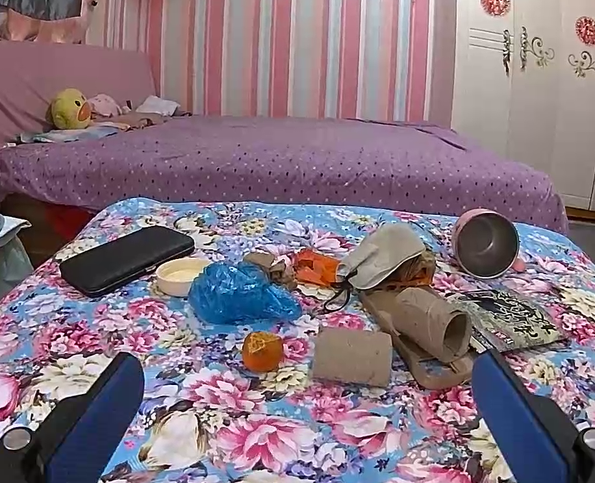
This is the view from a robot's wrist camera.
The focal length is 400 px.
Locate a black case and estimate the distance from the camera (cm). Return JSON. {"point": [127, 258], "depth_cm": 41.2}
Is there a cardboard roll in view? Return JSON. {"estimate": true}
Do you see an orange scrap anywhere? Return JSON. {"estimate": true}
